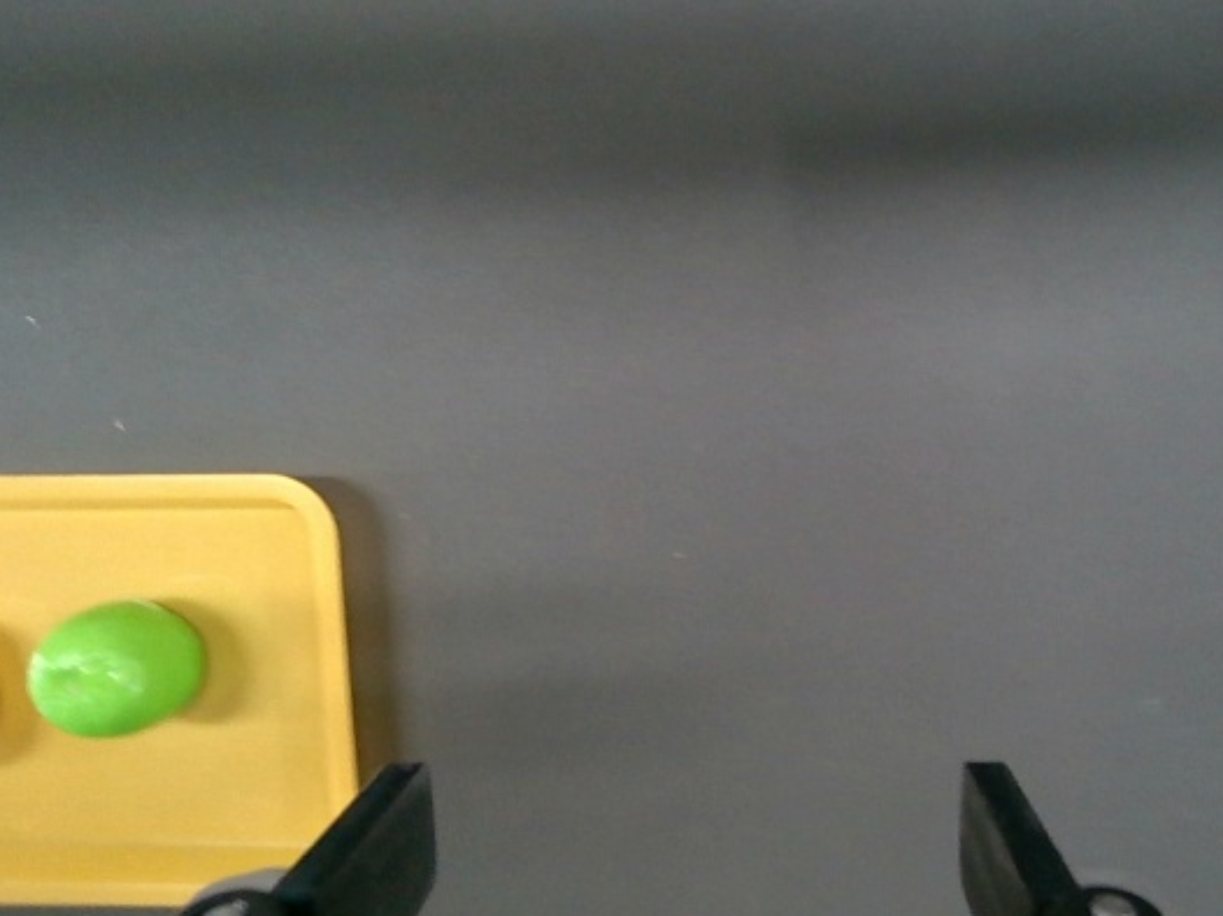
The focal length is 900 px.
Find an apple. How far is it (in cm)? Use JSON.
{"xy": [117, 670], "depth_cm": 48.7}
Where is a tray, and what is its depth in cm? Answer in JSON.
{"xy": [266, 612], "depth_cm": 54.4}
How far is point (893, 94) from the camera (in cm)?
49.0
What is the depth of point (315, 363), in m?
0.53
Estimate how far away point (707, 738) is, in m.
0.54
